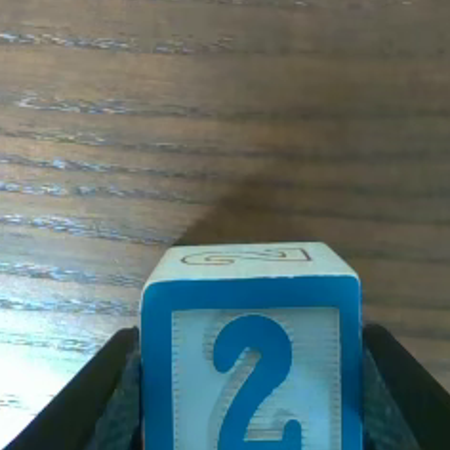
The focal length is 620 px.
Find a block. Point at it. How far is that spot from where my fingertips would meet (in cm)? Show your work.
Where the fingertips would meet: at (240, 377), depth ≈ 9.5 cm
Block: at (250, 306), depth ≈ 8.1 cm
Ahead = object depth − fingertip depth = 8.1 − 9.5 = -1.4 cm
Right of the fingertips ≈ 0.1 cm
Down from the fingertips ≈ -1.4 cm
Total distance = √(ahead² + right² + down²) = √((-1.4)² + 0.1² + (-1.4)²) = 2.0 cm
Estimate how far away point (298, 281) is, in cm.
8.1
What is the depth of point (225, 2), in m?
0.114
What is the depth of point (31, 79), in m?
0.113
